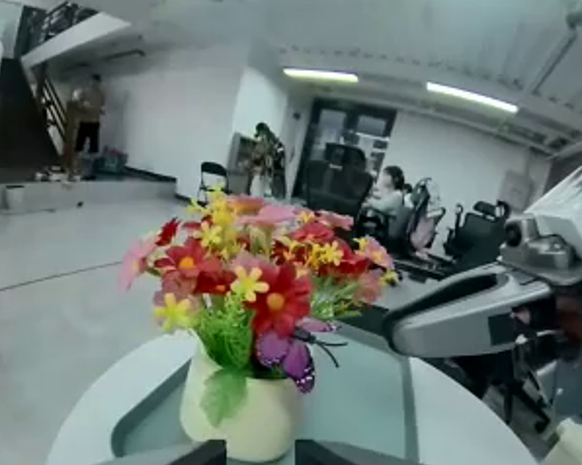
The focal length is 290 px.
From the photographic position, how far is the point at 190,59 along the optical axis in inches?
177.98

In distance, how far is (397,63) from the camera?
411.4 centimetres

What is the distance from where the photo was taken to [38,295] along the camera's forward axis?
136.3 cm

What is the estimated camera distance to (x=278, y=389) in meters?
0.179

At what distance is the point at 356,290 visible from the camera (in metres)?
0.189

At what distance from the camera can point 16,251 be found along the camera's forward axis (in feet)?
5.893

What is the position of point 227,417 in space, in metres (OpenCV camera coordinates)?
(-0.041, 0.121, 0.165)

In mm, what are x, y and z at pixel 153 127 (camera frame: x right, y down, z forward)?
(-2311, -1876, 4786)

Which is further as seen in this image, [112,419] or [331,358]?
[331,358]

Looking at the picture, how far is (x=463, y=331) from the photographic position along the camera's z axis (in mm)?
154

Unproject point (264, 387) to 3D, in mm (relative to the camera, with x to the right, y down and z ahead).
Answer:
(-16, 101, 174)

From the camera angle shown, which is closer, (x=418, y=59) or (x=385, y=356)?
(x=385, y=356)

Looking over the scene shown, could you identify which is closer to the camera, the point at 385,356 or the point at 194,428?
the point at 194,428

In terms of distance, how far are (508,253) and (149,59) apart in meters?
6.100

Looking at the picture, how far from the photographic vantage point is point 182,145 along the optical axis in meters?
4.660

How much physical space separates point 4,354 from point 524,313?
5.355 ft

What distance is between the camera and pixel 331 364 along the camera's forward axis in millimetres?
359

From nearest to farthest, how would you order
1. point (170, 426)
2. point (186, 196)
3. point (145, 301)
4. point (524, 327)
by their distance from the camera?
point (524, 327)
point (170, 426)
point (145, 301)
point (186, 196)

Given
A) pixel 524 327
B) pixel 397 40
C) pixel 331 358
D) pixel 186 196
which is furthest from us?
pixel 186 196

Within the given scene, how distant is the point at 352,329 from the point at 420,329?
279 millimetres

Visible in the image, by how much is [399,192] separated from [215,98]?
3110 millimetres

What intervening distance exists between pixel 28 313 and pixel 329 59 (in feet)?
16.149

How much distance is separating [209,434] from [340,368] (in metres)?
0.221
